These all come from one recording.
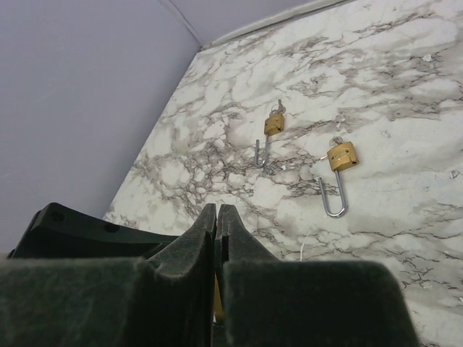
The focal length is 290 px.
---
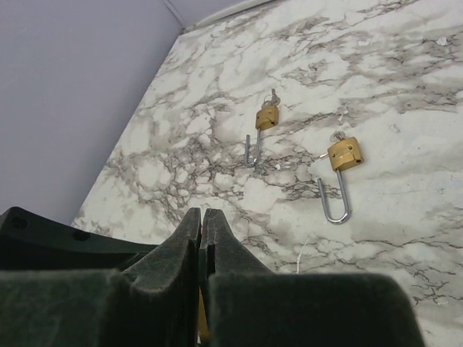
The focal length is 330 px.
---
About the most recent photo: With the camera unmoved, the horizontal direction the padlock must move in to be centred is left.
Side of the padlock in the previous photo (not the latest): right.
